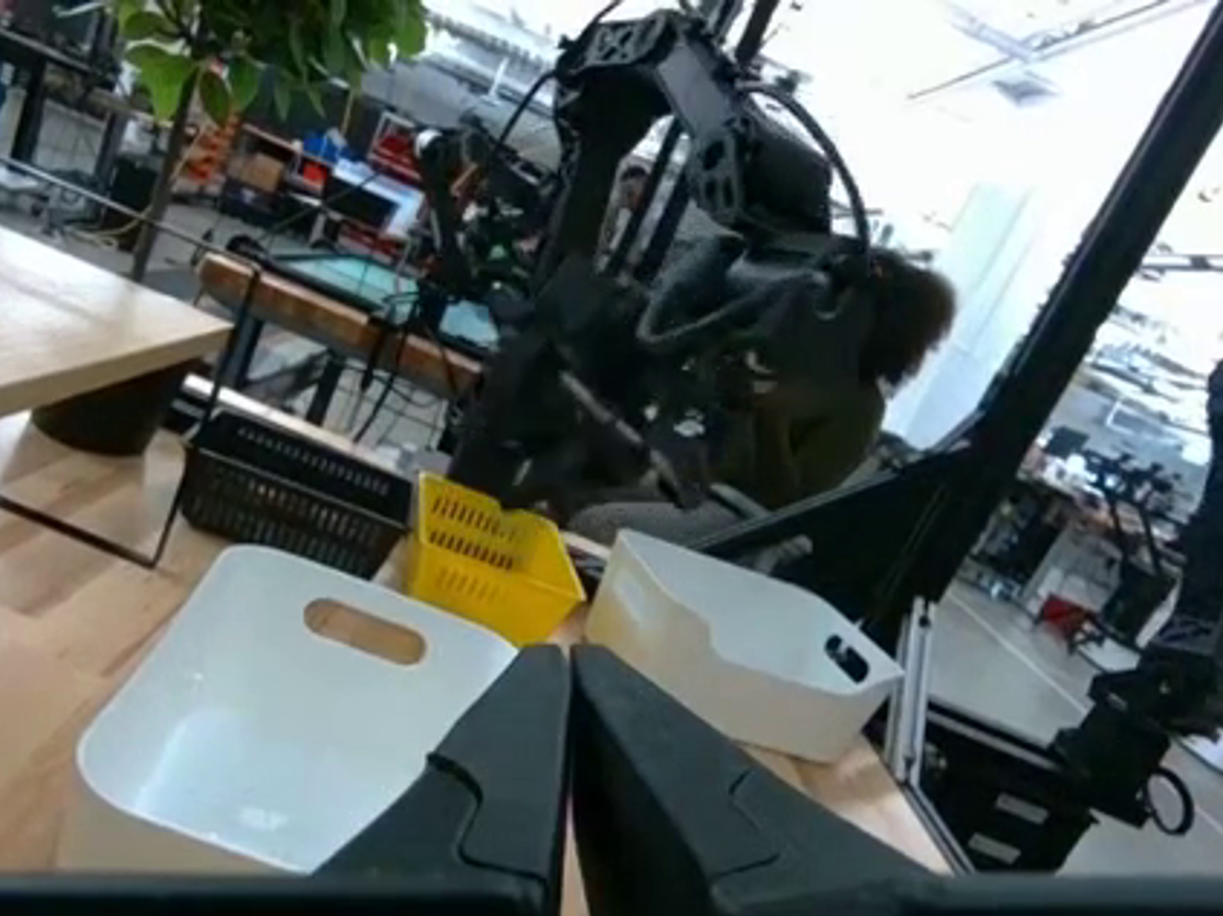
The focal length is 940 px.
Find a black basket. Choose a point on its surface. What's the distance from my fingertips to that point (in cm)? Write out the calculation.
Where the fingertips would meet: pixel (582, 693), depth ≈ 11.0 cm
Black basket: pixel (279, 492), depth ≈ 60.2 cm
Forward = object depth - fingertip depth = 60.2 - 11.0 = 49.2 cm
Right of the fingertips ≈ -14.9 cm
Down from the fingertips ≈ -4.3 cm
Distance = √(forward² + right² + down²) = √(49.2² + (-14.9)² + (-4.3)²) = 51.6 cm
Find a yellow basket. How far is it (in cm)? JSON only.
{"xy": [472, 564], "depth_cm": 60.4}
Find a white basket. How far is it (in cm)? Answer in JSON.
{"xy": [252, 746], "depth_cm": 42.1}
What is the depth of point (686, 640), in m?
0.603
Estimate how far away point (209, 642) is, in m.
0.412
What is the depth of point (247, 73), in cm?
55.0
